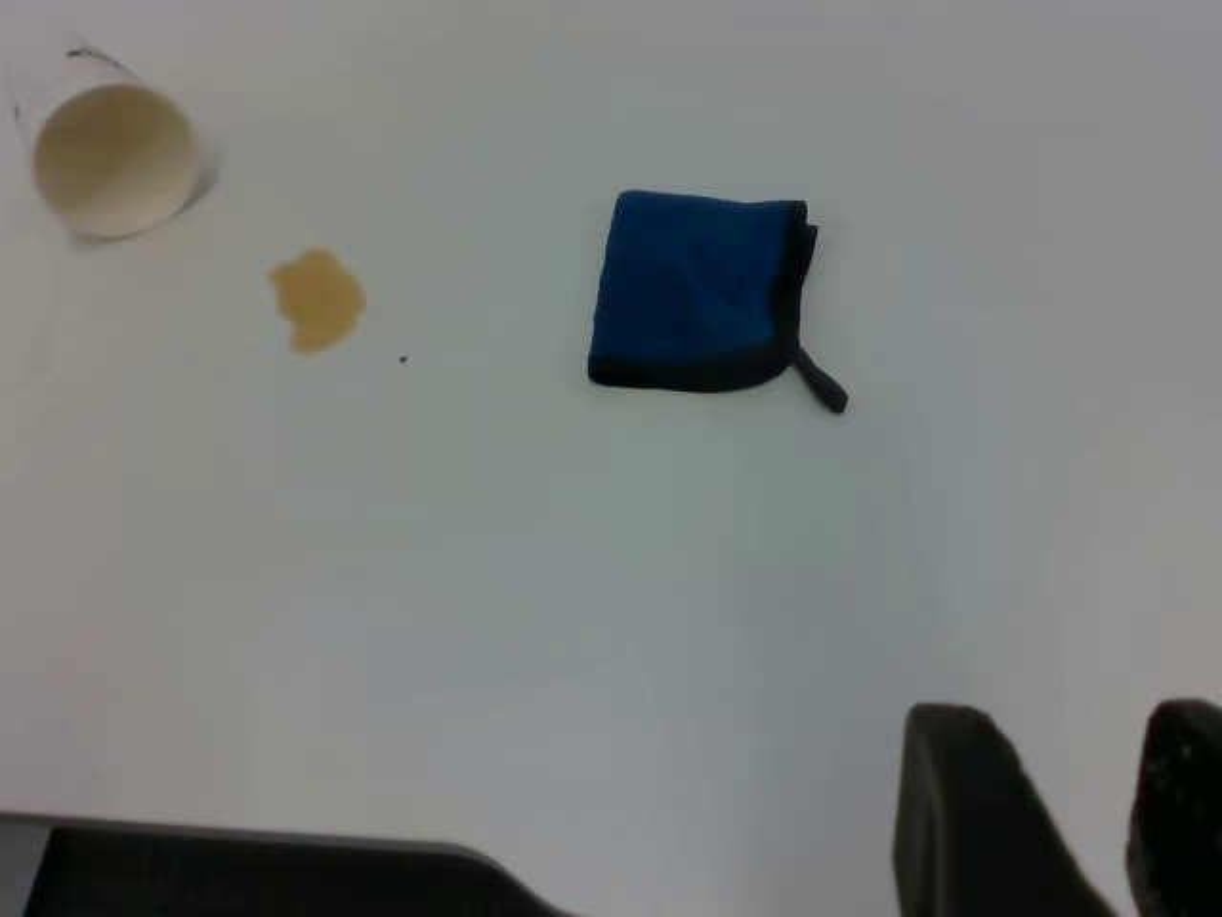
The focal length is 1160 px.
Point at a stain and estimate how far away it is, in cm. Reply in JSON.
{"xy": [317, 302], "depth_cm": 61.6}
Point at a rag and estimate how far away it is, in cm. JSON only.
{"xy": [692, 289], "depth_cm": 59.6}
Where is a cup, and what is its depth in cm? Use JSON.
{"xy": [111, 155], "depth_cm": 62.9}
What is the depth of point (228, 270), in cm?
63.1
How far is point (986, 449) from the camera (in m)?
0.55
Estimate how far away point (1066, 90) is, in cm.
68.3
